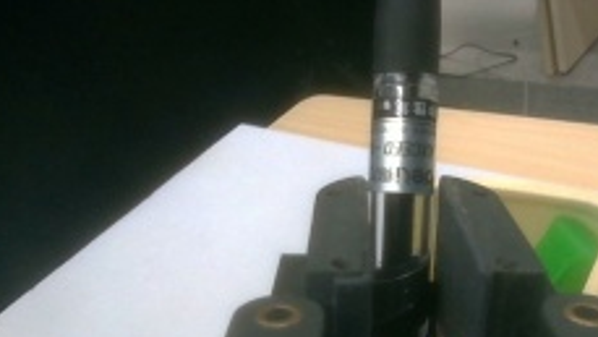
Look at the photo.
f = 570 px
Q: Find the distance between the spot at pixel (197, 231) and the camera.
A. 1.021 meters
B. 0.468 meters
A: B. 0.468 meters
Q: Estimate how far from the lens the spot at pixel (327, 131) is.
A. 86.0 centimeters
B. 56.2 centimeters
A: B. 56.2 centimeters
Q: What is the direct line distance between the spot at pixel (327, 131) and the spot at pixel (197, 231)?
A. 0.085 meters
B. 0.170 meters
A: B. 0.170 meters
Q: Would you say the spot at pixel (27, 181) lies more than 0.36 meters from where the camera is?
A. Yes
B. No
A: A. Yes
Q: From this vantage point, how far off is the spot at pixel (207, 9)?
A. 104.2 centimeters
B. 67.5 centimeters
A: A. 104.2 centimeters
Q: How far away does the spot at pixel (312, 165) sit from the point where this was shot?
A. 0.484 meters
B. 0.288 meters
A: A. 0.484 meters
